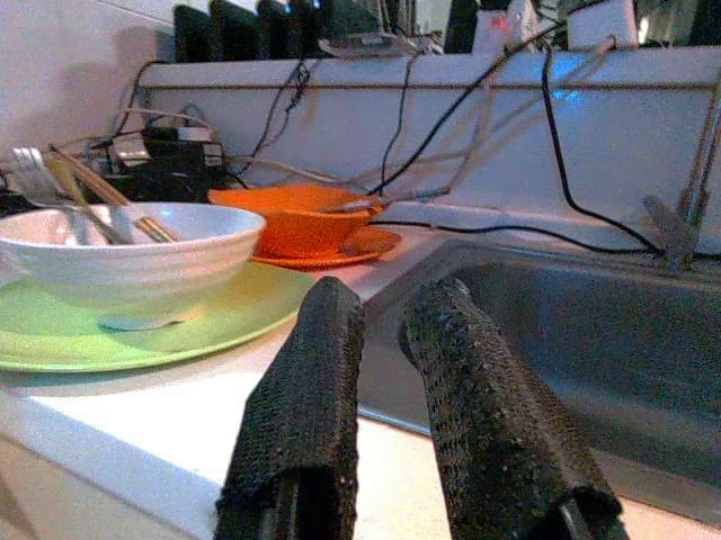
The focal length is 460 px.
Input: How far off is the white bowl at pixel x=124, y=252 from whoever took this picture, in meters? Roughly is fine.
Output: 0.24 meters, roughly.
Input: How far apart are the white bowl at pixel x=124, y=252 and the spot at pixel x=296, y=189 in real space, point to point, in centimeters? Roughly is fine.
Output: Around 37 centimeters.
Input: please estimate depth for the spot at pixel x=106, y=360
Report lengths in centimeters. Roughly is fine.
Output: 26 centimeters from the camera.
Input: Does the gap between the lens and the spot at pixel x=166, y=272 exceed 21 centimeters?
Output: Yes.
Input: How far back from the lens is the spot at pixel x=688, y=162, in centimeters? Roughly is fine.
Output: 52 centimeters from the camera.
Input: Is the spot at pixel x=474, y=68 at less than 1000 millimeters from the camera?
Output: Yes.
